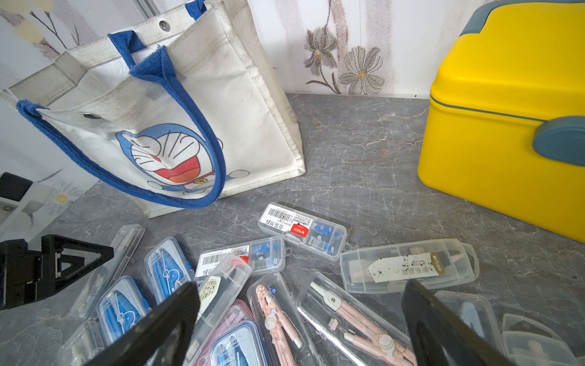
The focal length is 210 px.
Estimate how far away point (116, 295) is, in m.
0.297
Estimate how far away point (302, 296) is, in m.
0.243
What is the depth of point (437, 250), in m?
0.219
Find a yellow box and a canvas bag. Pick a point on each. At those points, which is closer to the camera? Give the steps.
Yellow box: at (508, 83), depth ≈ 15.5 cm
Canvas bag: at (183, 131), depth ≈ 23.3 cm
Depths: 15.5 < 23.3
Answer: yellow box
